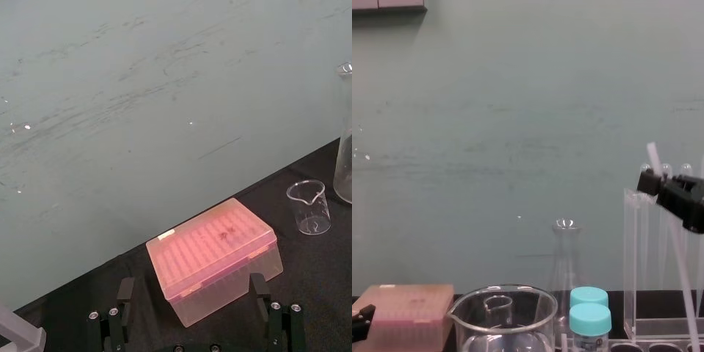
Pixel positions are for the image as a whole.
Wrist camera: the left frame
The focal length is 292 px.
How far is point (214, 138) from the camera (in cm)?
66.6
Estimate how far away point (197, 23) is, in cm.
58.7
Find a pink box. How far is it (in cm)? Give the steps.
Pixel: (213, 257)
Edges: (161, 288), (271, 229)
Apparent size = √((271 − 161)² + (288 − 229)²) = 125 px
Physical size ≈ 11.5 cm
Distance from the camera = focal length × physical size ÷ apparent size = 292 × 11.5 ÷ 125 = 26.9 cm
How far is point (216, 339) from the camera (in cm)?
25.1
